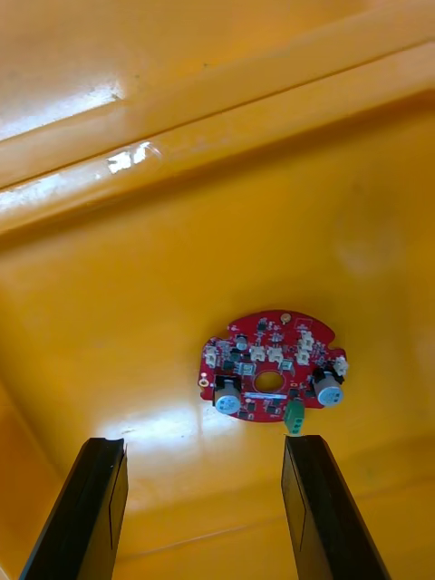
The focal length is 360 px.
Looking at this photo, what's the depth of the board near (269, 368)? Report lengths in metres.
About 0.226 m.

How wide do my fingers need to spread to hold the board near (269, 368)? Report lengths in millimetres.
88 mm, roughly.

